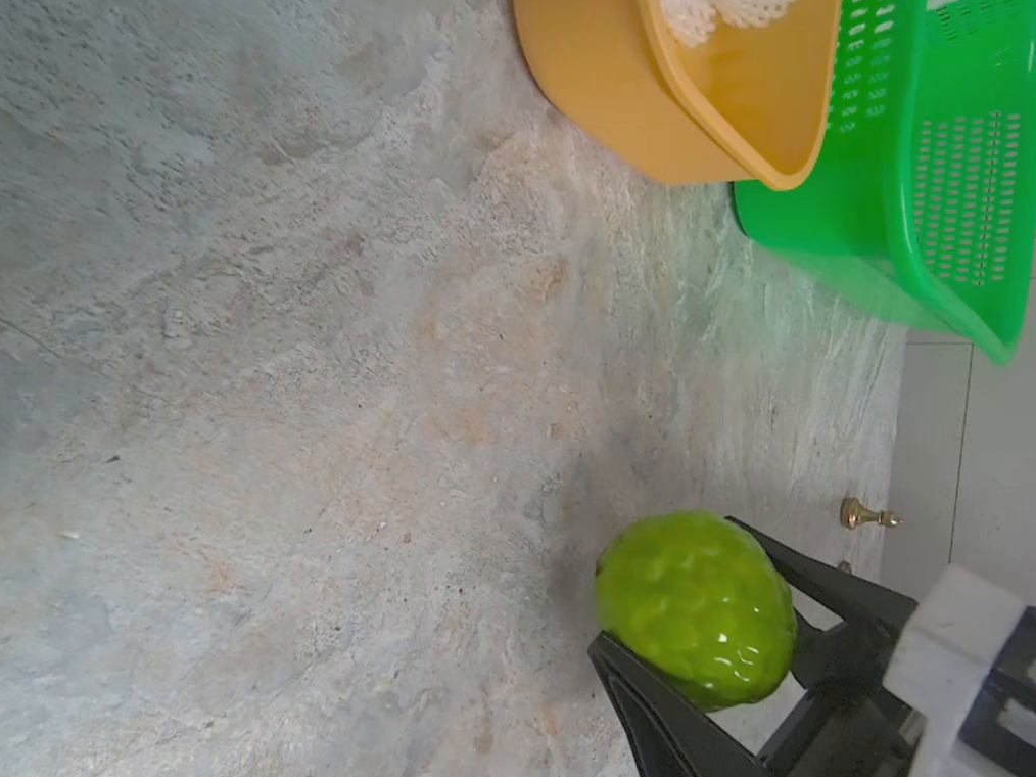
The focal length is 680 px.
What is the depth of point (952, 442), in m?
0.673
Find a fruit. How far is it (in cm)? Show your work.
Location: (698, 610)
Opposite edges: (653, 665), (755, 539)
Apparent size = sqrt((755 - 653)**2 + (665 - 539)**2) = 162 px
True size ~ 5.9 cm
Distance = focal length * true size / apparent size = 680 * 5.9 / 162 = 24.8 cm
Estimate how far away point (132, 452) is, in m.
0.170
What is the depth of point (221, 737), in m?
0.192
